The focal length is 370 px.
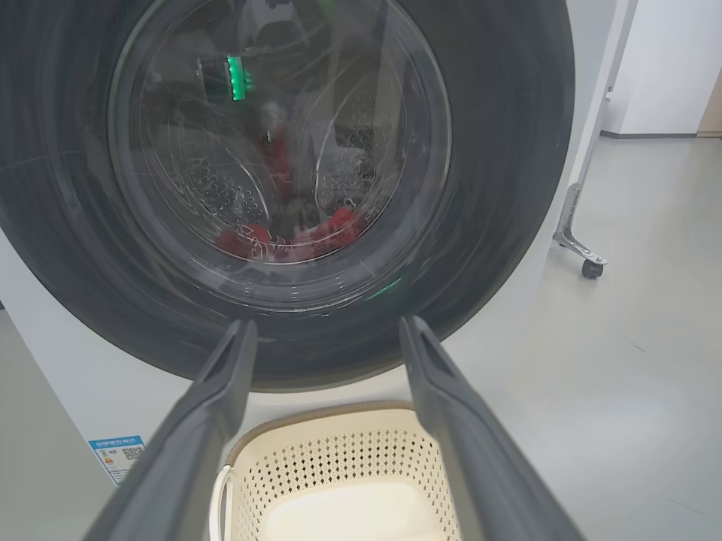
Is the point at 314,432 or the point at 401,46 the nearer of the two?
the point at 401,46

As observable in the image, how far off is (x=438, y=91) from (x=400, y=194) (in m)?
0.084

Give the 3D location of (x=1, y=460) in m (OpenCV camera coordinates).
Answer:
(-0.573, 0.303, 0.494)

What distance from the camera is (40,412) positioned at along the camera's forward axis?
574 mm

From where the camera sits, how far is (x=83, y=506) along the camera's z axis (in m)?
0.455

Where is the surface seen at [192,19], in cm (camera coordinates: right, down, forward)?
(-12.2, -18.4, 26.0)

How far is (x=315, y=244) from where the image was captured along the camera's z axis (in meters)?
0.354

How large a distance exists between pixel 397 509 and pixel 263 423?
0.809ft

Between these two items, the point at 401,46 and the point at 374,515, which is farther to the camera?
the point at 374,515

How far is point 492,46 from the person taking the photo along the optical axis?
0.850 feet

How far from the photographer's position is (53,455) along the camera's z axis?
1.680 ft

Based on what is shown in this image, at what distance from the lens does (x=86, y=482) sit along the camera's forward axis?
0.478 m

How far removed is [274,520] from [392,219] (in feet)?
1.352

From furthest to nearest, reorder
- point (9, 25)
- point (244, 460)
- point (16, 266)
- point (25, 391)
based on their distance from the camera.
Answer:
point (25, 391)
point (244, 460)
point (16, 266)
point (9, 25)

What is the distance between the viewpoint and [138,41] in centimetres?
25.6

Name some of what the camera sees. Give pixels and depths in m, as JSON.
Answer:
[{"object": "red clothes", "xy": [338, 231], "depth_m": 0.348}]

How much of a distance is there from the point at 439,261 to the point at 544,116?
125mm

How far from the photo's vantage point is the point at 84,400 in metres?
0.363
